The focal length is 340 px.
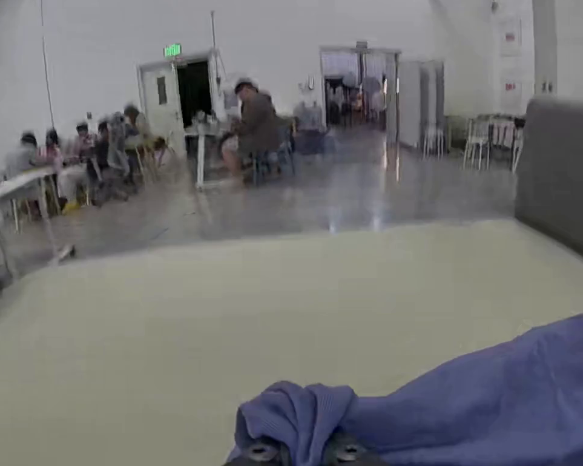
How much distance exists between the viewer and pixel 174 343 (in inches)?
26.22

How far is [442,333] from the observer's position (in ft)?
2.09

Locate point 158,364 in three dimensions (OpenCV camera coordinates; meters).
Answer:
(-0.260, 0.249, 0.602)

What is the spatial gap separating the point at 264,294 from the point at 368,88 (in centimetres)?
721.7

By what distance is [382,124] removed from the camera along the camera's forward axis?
7339 mm

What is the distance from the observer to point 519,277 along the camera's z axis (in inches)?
32.14

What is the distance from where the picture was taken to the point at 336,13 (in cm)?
606.2

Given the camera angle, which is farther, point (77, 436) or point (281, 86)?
point (281, 86)

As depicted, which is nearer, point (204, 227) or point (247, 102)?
point (204, 227)

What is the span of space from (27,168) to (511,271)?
15.780 ft

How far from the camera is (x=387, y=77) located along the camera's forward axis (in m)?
6.92

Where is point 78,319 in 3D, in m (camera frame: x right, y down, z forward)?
(-0.554, 0.208, 0.764)

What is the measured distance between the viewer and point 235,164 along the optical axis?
3.95 metres

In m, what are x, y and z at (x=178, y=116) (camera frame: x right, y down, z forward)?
(-2.192, -2.317, 6.335)

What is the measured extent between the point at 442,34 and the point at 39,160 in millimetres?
7859

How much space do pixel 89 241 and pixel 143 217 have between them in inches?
25.68

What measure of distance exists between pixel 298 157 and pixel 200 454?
5.87m

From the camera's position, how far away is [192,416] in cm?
48.3

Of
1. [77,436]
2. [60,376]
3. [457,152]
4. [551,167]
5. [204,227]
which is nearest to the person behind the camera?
[77,436]

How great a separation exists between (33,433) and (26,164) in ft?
14.22

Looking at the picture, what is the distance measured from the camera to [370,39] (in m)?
6.34

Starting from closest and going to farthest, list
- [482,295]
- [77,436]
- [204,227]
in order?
1. [77,436]
2. [482,295]
3. [204,227]

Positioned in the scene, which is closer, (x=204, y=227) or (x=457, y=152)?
(x=204, y=227)
